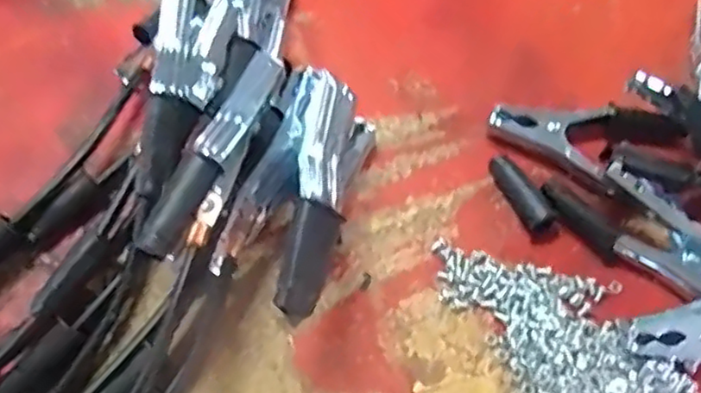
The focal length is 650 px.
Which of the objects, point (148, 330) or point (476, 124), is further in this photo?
point (476, 124)

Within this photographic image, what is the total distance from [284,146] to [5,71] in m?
0.267

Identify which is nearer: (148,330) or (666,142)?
(148,330)

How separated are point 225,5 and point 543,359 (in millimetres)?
310

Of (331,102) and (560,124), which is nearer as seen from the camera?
(331,102)

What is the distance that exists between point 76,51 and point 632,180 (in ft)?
1.414

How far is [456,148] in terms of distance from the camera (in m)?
0.488

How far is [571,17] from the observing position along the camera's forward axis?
0.553 m

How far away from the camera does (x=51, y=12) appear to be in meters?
0.537

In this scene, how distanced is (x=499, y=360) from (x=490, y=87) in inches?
8.76

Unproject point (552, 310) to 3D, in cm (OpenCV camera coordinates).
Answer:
(13.1, 7.4, 42.4)

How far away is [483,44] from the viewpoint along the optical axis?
54.6cm

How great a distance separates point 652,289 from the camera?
44.6cm

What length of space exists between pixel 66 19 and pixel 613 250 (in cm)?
46.1

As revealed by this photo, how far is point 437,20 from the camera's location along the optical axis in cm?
55.5

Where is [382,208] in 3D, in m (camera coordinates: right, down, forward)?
(0.022, 0.008, 0.463)

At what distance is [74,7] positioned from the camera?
0.542m

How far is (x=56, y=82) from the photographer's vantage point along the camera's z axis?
20.56 inches

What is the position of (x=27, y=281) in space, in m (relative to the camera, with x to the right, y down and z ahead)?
(-0.211, 0.056, 0.428)

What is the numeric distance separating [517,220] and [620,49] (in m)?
0.188

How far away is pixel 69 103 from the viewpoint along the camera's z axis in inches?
19.27
